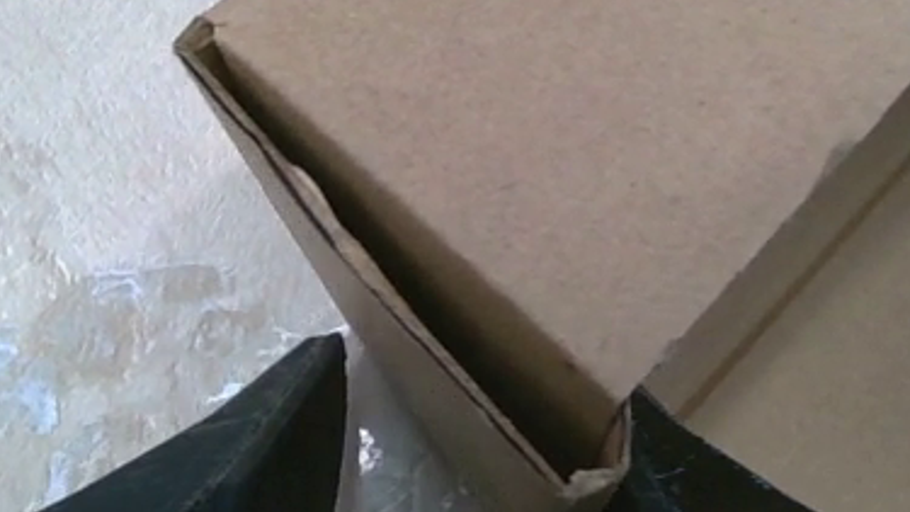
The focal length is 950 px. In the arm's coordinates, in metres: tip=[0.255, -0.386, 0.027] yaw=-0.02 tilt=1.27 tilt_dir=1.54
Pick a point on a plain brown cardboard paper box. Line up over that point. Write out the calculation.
Plain brown cardboard paper box: pixel (569, 61)
Going straight down, the gripper lands at: (458, 365)
Error right in the picture ≈ 0.011 m
Error up in the picture ≈ 0.009 m
Picture right, in the arm's axes = (cos(yaw), sin(yaw)) = (cos(-0.02), sin(-0.02)) = (1.000, -0.020)
Picture up, in the arm's axes = (-sin(yaw), cos(yaw)) = (0.020, 1.000)
Move = error right × picture right + error up × picture up = 0.011 × (1.000, -0.020) + 0.009 × (0.020, 1.000) = (0.011, 0.009) m
New position = tip + move = (0.255, -0.386) + (0.011, 0.009) = (0.266, -0.377) m
Distance to move = √(0.011² + 0.009²) = 0.014 m
Lined up before the move (within 0.02 m)? 0.014 < 0.02, so yes
